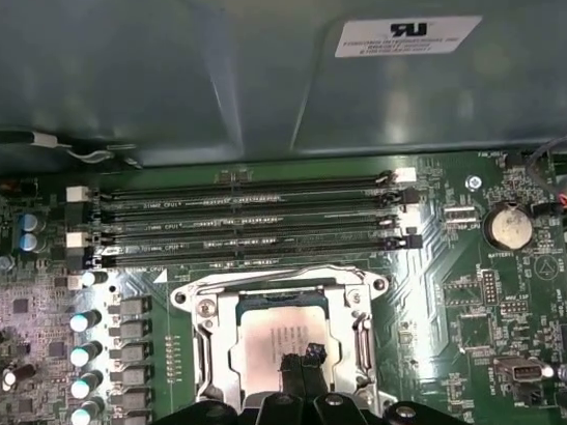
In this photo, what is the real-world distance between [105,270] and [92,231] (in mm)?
21

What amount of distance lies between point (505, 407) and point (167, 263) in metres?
0.17

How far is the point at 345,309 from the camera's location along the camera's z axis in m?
0.19

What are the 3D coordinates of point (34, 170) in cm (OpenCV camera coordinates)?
(-11.8, -2.0, 19.0)

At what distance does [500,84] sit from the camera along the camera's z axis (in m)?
0.13

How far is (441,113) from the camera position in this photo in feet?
0.50

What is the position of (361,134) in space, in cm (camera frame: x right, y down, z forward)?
(3.3, -3.3, 17.5)

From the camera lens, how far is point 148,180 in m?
0.20

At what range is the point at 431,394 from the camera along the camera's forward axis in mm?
195

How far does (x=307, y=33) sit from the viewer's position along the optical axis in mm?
90

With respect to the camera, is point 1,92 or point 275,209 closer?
point 1,92

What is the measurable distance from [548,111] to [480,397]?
0.436 ft

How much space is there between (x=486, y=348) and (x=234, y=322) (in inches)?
4.80

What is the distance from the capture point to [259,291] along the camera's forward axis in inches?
7.47

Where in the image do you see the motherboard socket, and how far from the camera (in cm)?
(279, 346), 18.6 cm

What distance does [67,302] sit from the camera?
19.0cm

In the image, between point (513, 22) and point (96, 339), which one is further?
point (96, 339)

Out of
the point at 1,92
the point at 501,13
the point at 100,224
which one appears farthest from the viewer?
the point at 100,224
